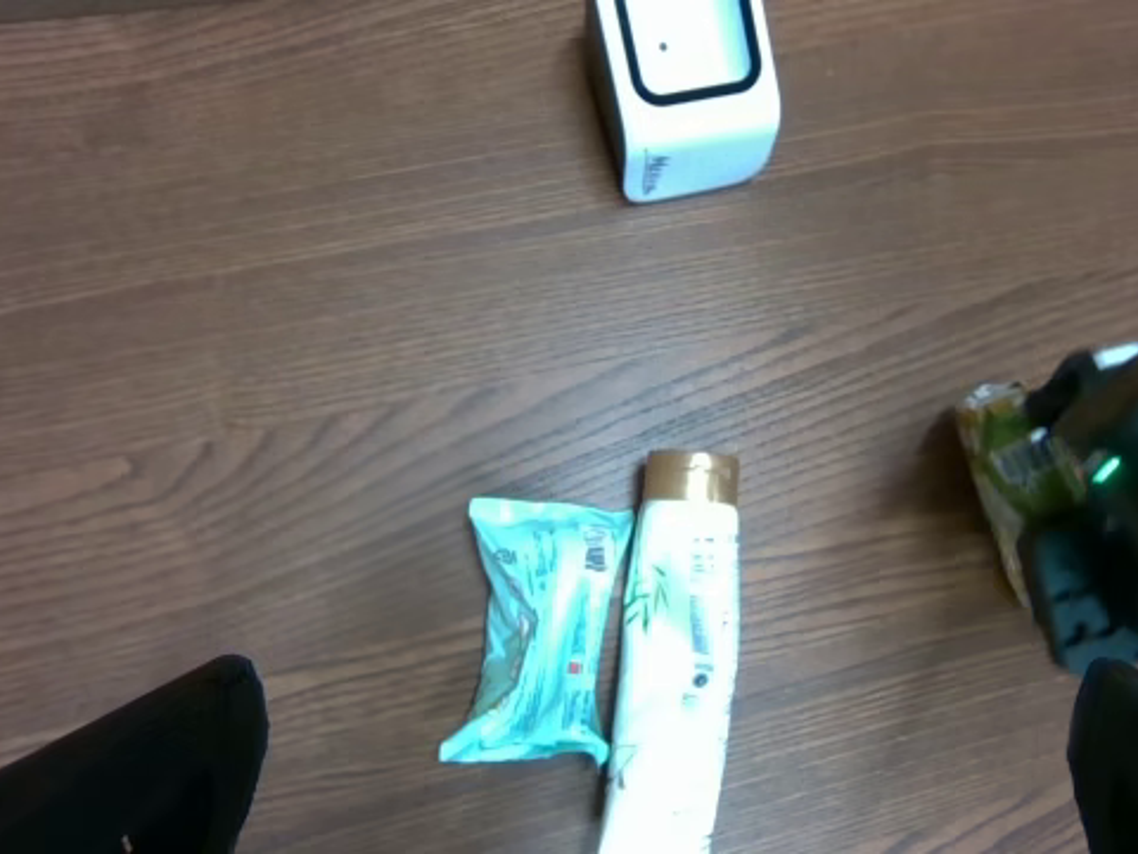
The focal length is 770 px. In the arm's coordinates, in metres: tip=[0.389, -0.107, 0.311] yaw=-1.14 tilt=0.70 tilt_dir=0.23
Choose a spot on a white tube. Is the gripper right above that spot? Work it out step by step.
White tube: at (686, 582)
Where the gripper would land: (555, 628)
Offset right in the picture: about 0.061 m
Offset up in the picture: about 0.022 m
Picture right, in the arm's axes = (cos(yaw), sin(yaw)) = (cos(-1.14), sin(-1.14)) = (0.418, -0.909)
Picture up, in the arm's axes = (-sin(yaw), cos(yaw)) = (0.909, 0.418)
Move = offset right * picture right + offset up * picture up = 0.061 * (0.418, -0.909) + 0.022 * (0.909, 0.418) = (0.045, -0.046) m
Goal = tip + move = (0.389, -0.107) + (0.045, -0.046) = (0.434, -0.153) m
Distance to move = sqrt(0.045^2 + (-0.046)^2) = 0.064 m
Lined up (within 0.02 m)? 0.064 >= 0.02, so no
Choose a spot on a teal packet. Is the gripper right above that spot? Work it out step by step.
Teal packet: at (548, 544)
Where the gripper would land: (555, 628)
Offset right in the picture: about -0.004 m
Offset up in the picture: about 0.040 m
Picture right, in the arm's axes = (cos(yaw), sin(yaw)) = (cos(-1.14), sin(-1.14)) = (0.418, -0.909)
Picture up, in the arm's axes = (-sin(yaw), cos(yaw)) = (0.909, 0.418)
Move = offset right * picture right + offset up * picture up = -0.004 * (0.418, -0.909) + 0.040 * (0.909, 0.418) = (0.035, 0.020) m
Goal = tip + move = (0.389, -0.107) + (0.035, 0.020) = (0.424, -0.087) m
Distance to move = sqrt(0.035^2 + 0.020^2) = 0.040 m
Lined up (within 0.02 m)? 0.040 >= 0.02, so no
